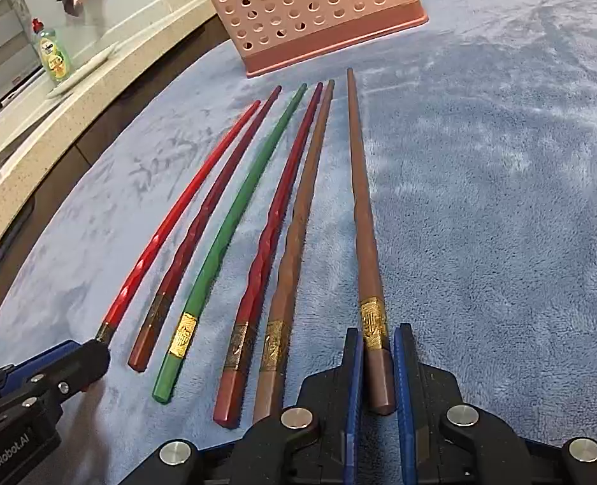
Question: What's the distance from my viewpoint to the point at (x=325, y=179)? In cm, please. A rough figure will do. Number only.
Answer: 19

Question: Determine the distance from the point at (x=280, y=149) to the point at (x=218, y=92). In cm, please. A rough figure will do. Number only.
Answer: 18

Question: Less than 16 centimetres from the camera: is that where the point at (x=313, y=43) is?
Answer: no

